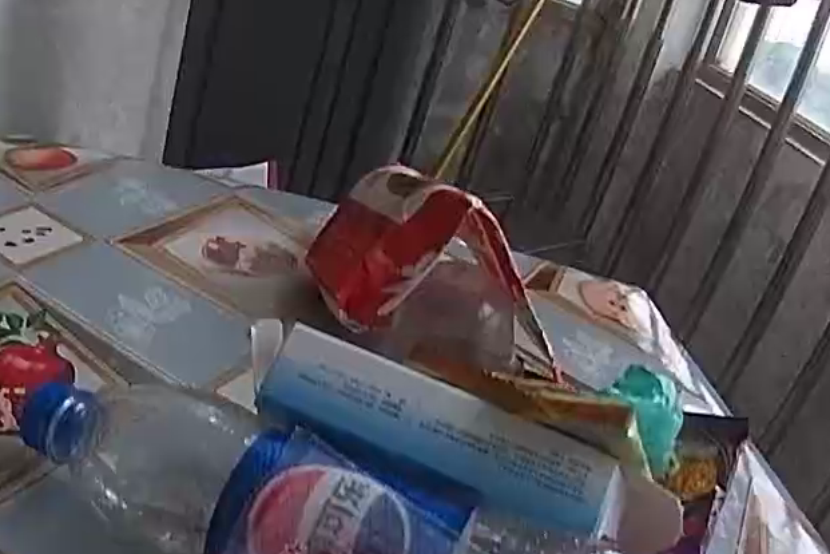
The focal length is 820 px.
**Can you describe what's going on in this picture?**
A clear plastic bottle, an open carton, a red package and other crumpled packaging lie on a table with a fruit-patterned covering, in front of a grey wall with vertical bars.

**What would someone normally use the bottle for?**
It is normally used to hold a drink.

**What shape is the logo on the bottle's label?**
The logo is round.

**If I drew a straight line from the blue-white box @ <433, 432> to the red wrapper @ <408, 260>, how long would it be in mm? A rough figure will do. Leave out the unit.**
158

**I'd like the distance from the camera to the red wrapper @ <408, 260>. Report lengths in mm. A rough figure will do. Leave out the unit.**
422

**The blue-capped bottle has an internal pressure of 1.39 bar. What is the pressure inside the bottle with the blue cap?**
The pressure inside the bottle is 1.39 bar.

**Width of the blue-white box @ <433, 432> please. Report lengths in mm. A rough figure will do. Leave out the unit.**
34

